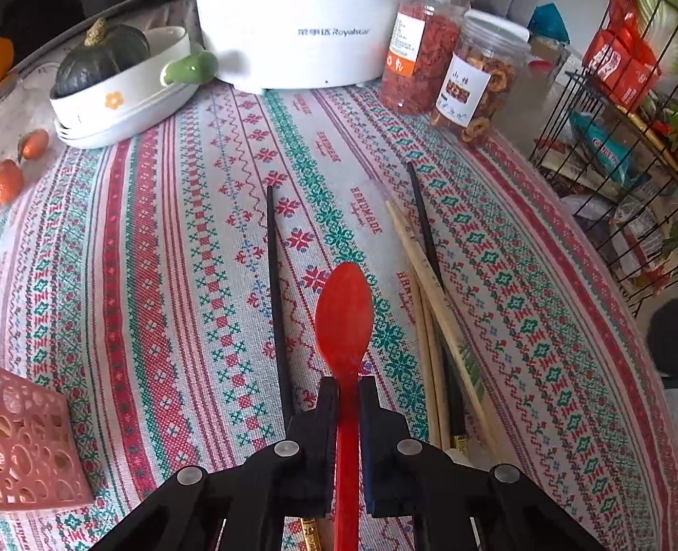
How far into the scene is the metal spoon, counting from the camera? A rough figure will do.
metal spoon not found

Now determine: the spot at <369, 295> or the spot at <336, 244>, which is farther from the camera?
the spot at <336, 244>

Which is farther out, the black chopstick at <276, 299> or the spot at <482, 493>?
the black chopstick at <276, 299>

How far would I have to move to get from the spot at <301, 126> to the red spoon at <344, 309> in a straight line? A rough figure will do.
19 cm

